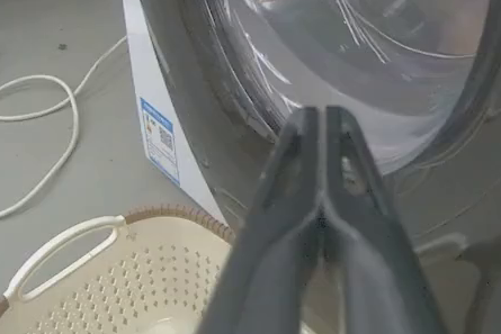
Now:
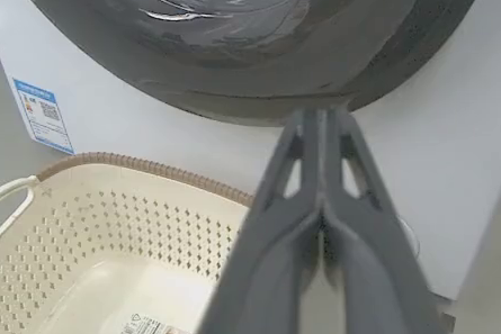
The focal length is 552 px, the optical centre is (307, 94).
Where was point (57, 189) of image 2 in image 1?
[143, 234]
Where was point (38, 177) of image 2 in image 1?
[126, 218]
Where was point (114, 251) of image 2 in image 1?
[186, 309]
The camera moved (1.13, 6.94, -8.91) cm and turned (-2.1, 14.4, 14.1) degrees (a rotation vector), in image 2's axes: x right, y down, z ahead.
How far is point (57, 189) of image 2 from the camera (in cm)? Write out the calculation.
Same point in image 1: (143, 234)
Lens distortion: small
Without the rotation = (143, 234) rotated by (2.1, -14.4, -14.1) degrees = (23, 284)
Shift in y = 284 − 189 = 95 px
Pixels from centre = 284 − 94 = 190 px
Depth = (focal length × move down − pixels from centre × move ahead) ÷ shift = (552 × 6.94 − 190 × (-8.91)) ÷ 95 = (3830.88 − (-1692.9)) ÷ 95 = 5523.78 ÷ 95 = 58.1 cm
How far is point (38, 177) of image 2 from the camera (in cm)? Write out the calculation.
Same point in image 1: (126, 218)
Lens distortion: small
Without the rotation = (126, 218) rotated by (2.1, -14.4, -14.1) degrees = (-2, 273)
Shift in y = 273 − 177 = 96 px
Pixels from centre = 273 − 94 = 179 px
Depth = (focal length × move down − pixels from centre × move ahead) ÷ shift = (552 × 6.94 − 179 × (-8.91)) ÷ 96 = (3830.88 − (-1594.89)) ÷ 96 = 5425.77 ÷ 96 = 56.5 cm
